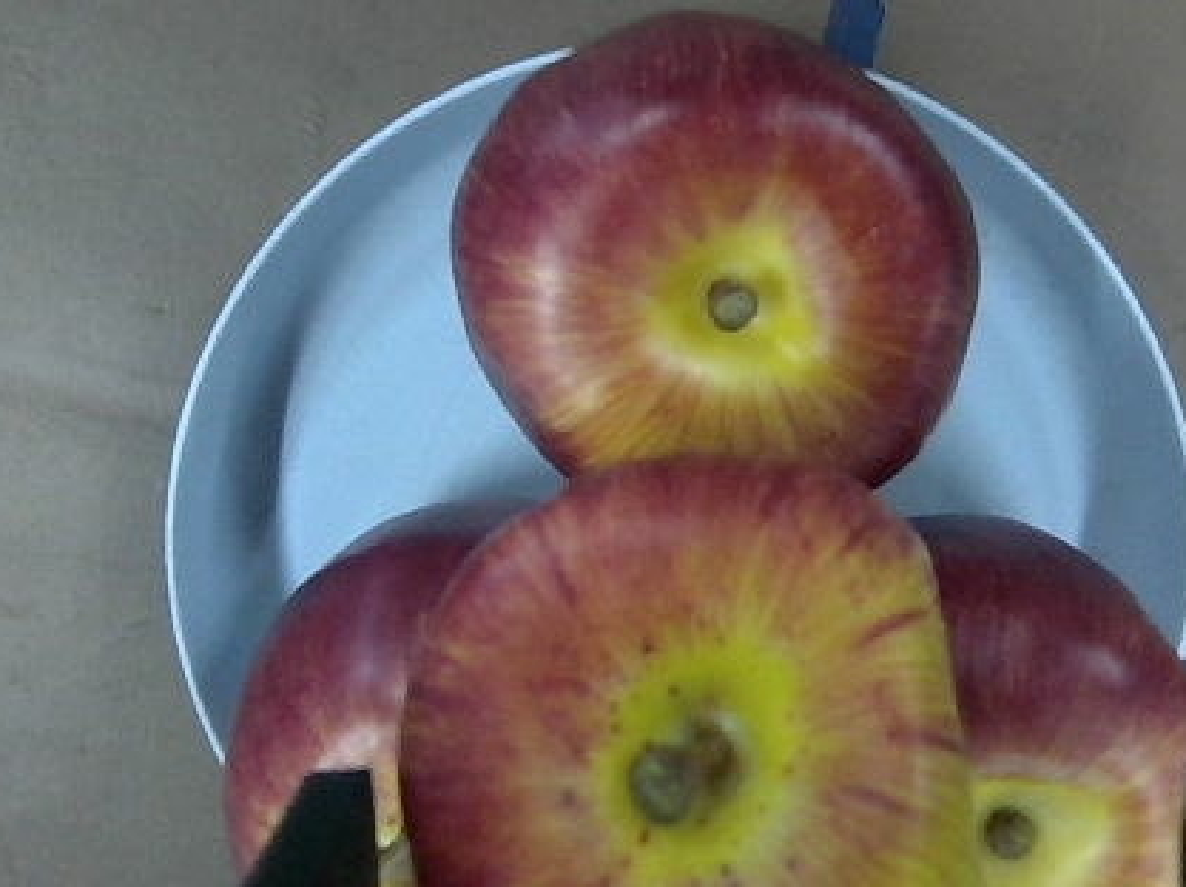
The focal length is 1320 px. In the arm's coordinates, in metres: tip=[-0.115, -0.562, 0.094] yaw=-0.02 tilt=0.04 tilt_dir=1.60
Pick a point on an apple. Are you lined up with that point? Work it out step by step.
Apple: pixel (715, 240)
Where the gripper would land: (772, 797)
Error right in the picture ≈ -0.005 m
Error up in the picture ≈ 0.068 m
Picture right, in the arm's axes = (cos(yaw), sin(yaw)) = (cos(-0.02), sin(-0.02)) = (1.000, -0.020)
Picture up, in the arm's axes = (-sin(yaw), cos(yaw)) = (0.020, 1.000)
Move = error right × picture right + error up × picture up = -0.005 × (1.000, -0.020) + 0.068 × (0.020, 1.000) = (-0.004, 0.068) m
New position = tip + move = (-0.115, -0.562) + (-0.004, 0.068) = (-0.119, -0.494) m
Distance to move = √((-0.004)² + 0.068²) = 0.068 m
Lined up (within 0.02 m)? 0.068 ≥ 0.02, so no
